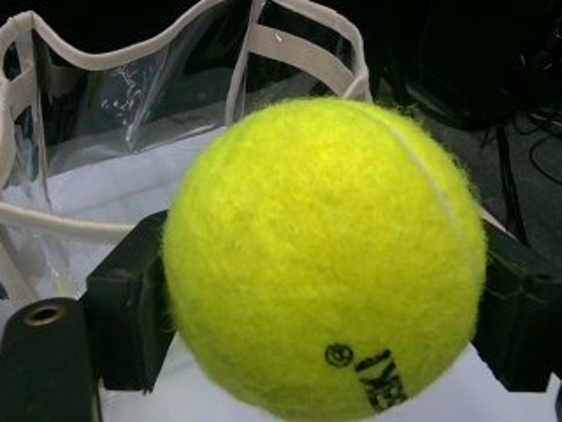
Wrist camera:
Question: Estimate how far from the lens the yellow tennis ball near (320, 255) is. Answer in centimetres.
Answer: 6.0 cm.

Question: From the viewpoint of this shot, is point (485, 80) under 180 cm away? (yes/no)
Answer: Yes.

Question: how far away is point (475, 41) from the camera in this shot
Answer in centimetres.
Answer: 137.6 cm.

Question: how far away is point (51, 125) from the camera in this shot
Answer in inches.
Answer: 12.2 in.

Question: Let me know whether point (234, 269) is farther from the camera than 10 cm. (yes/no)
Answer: No.

